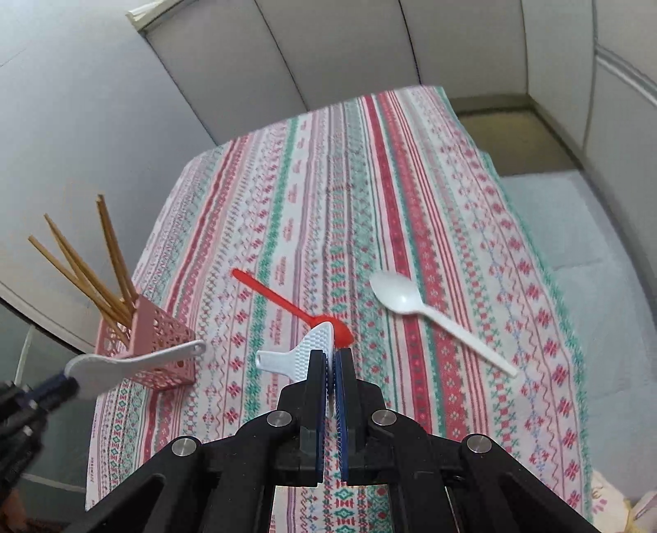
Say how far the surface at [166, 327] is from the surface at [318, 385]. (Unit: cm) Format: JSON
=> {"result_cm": 26.0}
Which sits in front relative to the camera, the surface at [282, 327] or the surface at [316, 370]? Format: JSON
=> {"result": "surface at [316, 370]"}
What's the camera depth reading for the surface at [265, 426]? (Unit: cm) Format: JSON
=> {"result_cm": 6.9}
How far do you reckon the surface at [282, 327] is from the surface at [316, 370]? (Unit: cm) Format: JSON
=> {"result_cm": 21.4}
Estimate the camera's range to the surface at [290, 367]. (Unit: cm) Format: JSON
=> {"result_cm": 15.4}
